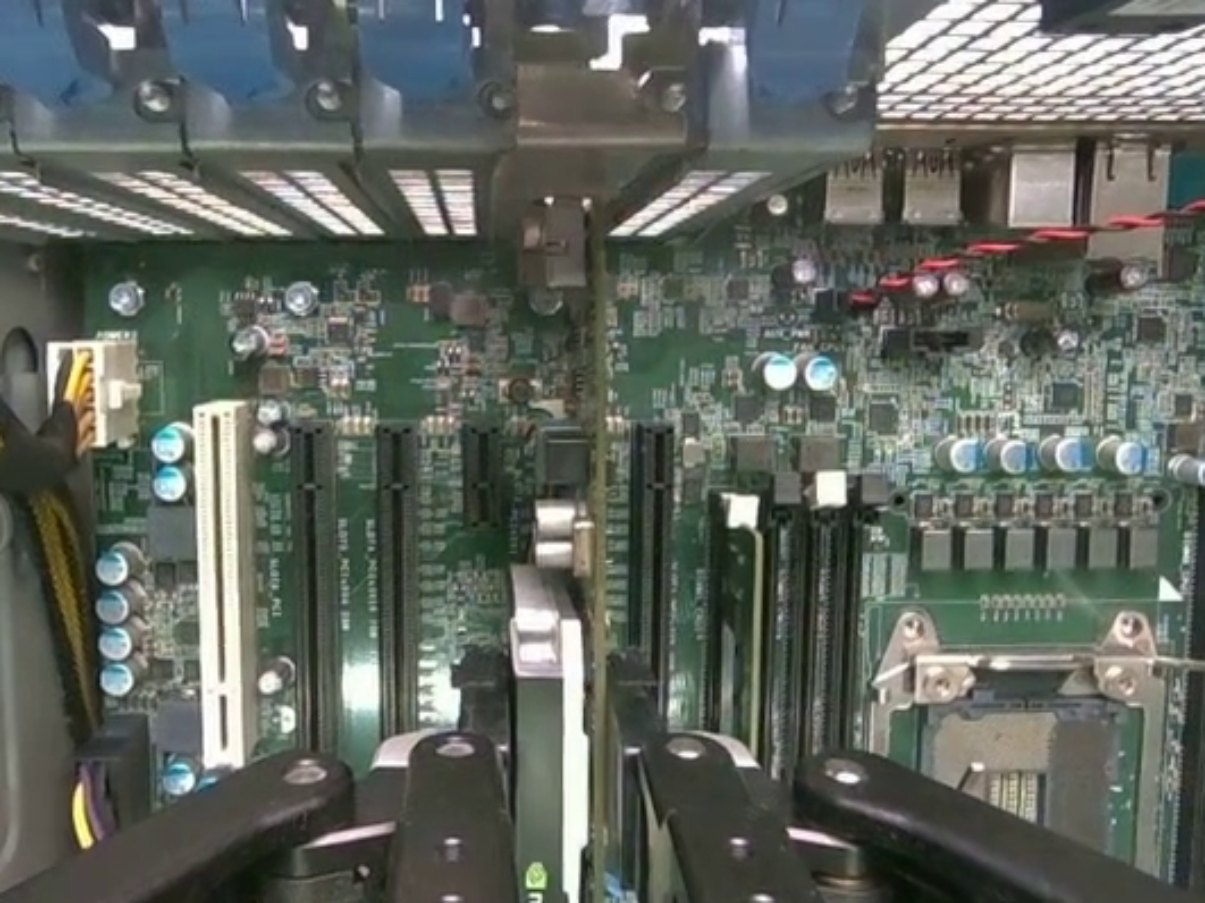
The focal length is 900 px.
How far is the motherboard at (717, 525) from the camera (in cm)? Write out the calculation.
Actual span ≈ 27.5 cm
Opposite edges: (97, 499), (1194, 546)
Span in pixels = √((1194 - 97)² + (546 - 499)²) = 1098 px
Depth = focal length · actual span / span in pixels = 900 · 27.5 / 1098 = 22.5 cm
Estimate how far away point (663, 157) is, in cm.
11.6
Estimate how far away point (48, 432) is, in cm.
16.9
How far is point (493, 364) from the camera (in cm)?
21.8
